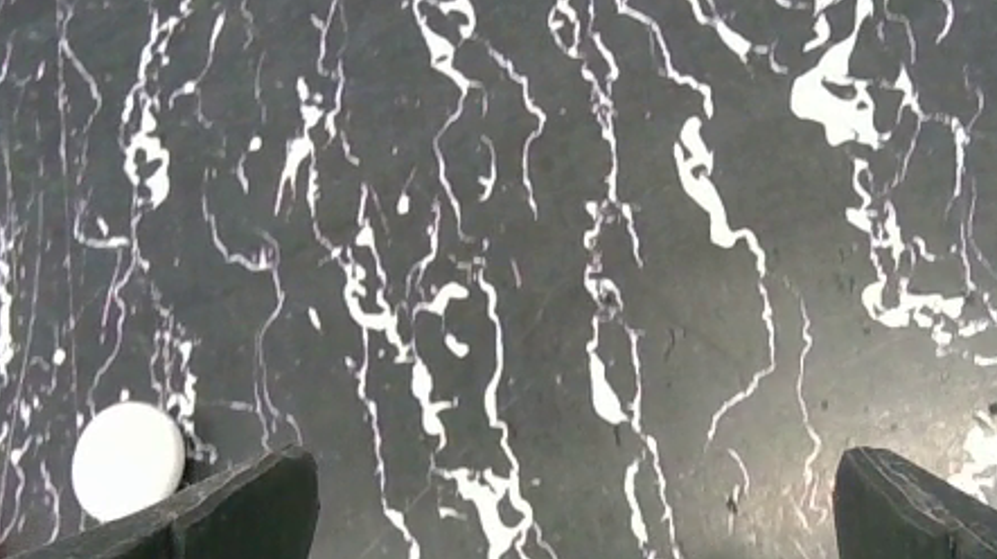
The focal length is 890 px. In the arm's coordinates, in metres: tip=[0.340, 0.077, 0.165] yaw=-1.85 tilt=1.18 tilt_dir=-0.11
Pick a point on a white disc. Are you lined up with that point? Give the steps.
White disc: at (127, 469)
Spot straight below the gripper: (761, 531)
Offset right in the picture: about -0.255 m
Offset up in the picture: about 0.030 m
Picture right, in the arm's axes = (cos(yaw), sin(yaw)) = (cos(-1.85), sin(-1.85)) = (-0.276, -0.961)
Picture up, in the arm's axes = (-sin(yaw), cos(yaw)) = (0.961, -0.276)
Move = offset right * picture right + offset up * picture up = -0.255 * (-0.276, -0.961) + 0.030 * (0.961, -0.276) = (0.099, 0.237) m
New position = tip + move = (0.340, 0.077) + (0.099, 0.237) = (0.439, 0.314) m
Distance to move = sqrt(0.099^2 + 0.237^2) = 0.257 m
Lined up (within 0.02 m)? 0.257 >= 0.02, so no
